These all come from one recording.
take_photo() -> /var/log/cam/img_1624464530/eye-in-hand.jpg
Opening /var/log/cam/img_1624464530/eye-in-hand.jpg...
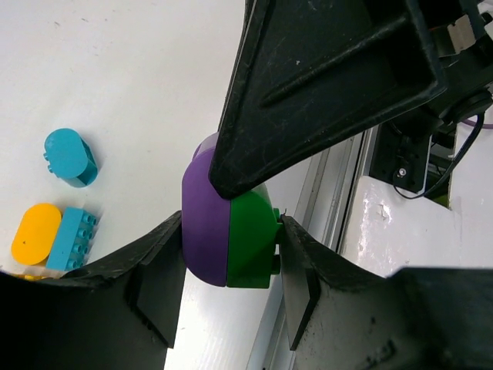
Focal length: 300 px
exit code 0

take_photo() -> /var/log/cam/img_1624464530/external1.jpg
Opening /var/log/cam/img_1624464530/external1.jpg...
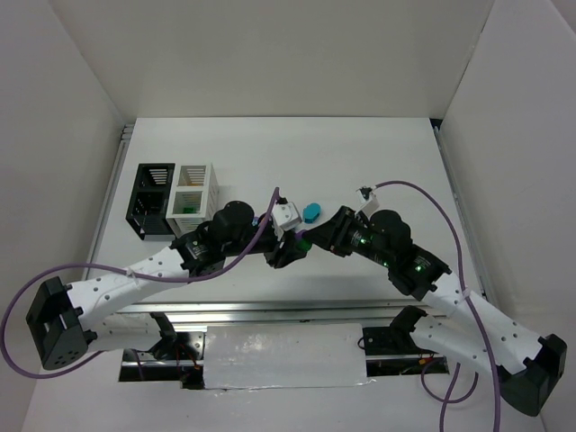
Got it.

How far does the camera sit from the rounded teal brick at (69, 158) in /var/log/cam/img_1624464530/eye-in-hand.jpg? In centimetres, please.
Approx. 33 cm
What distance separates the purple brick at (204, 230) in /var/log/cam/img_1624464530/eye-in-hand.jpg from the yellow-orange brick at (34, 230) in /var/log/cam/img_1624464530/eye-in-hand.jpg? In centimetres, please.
Approx. 27 cm
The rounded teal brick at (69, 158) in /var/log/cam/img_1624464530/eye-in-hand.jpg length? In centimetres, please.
Approx. 7 cm
